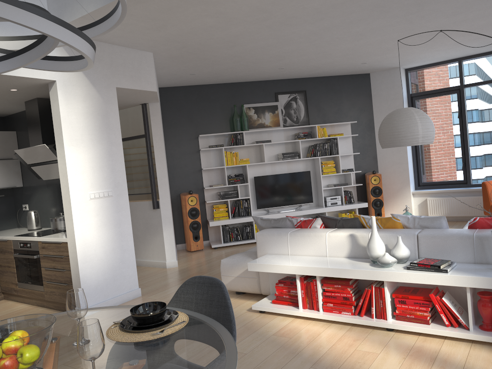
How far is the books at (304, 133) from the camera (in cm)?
809.2
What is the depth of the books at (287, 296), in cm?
410.5
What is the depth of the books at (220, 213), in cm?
787.8
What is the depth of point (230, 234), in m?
7.772
